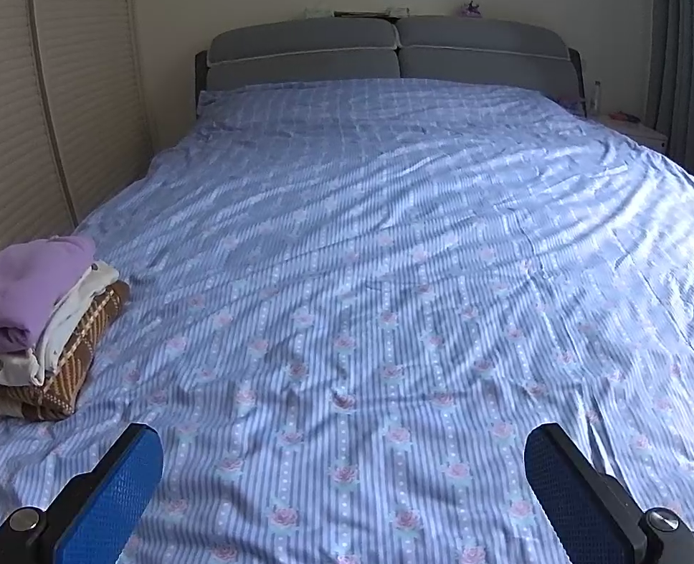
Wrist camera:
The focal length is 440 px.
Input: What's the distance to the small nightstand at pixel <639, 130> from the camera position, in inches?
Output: 79.2in.
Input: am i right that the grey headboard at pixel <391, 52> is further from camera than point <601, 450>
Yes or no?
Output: Yes.
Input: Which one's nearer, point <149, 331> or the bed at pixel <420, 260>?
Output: Point <149, 331>.
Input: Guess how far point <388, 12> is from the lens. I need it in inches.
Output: 76.7in.
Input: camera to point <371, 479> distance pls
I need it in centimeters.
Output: 36.3cm.
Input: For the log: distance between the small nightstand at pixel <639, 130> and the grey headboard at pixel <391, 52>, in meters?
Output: 1.488m.
